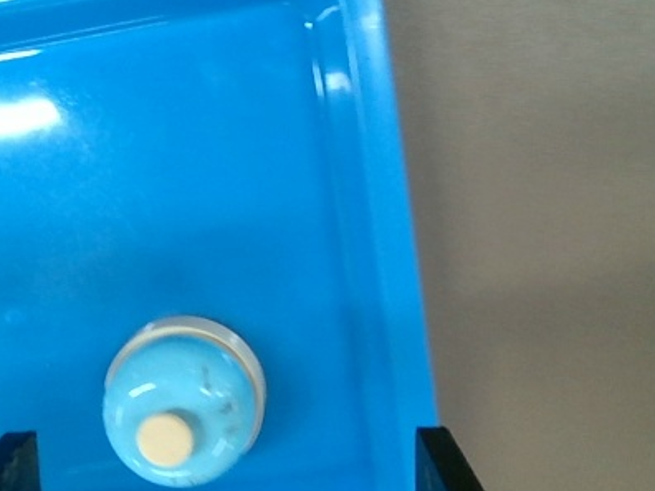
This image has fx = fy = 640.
**Question:** In this picture, how far from the camera is the light blue bell at (182, 402)? Measure in m.
**Answer:** 0.228 meters

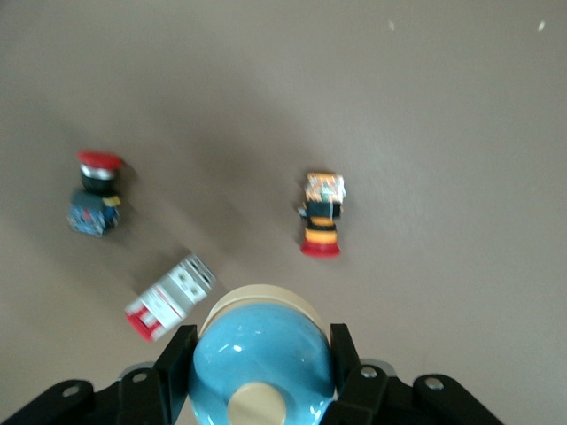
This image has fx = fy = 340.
**Question:** In this picture, how far from the camera is the point at (251, 219)? Measure in m.
**Answer:** 0.346 meters

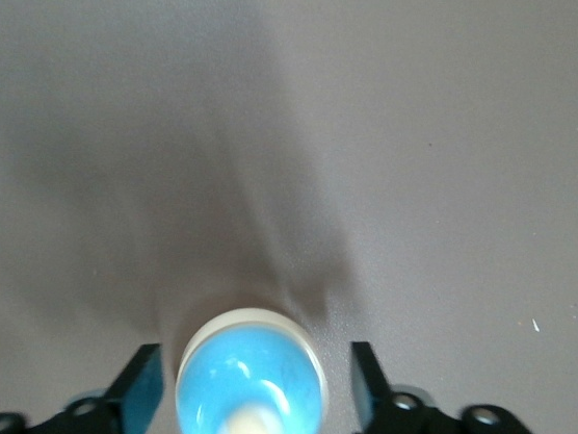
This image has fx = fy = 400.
**Question:** In this picture, how far from the camera is the blue bell at (250, 387)? Measure in m.
**Answer:** 0.141 meters

